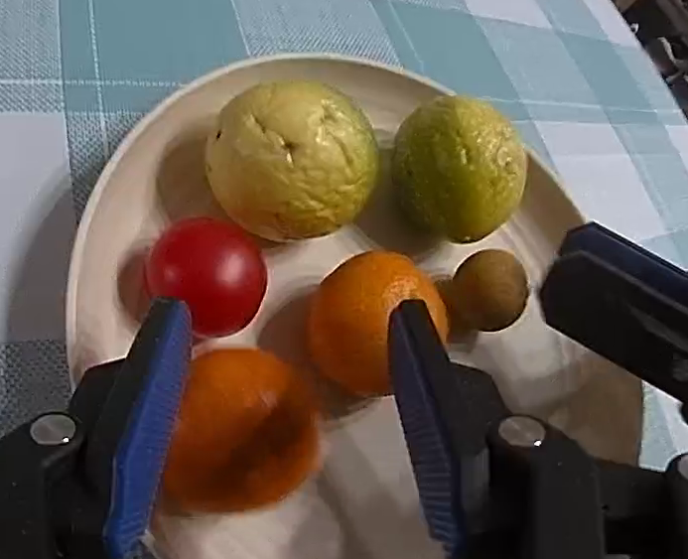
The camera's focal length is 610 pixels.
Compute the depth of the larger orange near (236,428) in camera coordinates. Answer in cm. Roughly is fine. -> ~15 cm
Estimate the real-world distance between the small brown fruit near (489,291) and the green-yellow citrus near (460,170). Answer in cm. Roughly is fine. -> ~5 cm
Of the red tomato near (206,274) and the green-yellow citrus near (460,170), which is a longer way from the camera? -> the green-yellow citrus
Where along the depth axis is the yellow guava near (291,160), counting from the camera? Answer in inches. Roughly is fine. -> ~7 in
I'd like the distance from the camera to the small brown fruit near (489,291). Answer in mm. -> ~224 mm
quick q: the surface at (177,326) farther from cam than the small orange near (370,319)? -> no
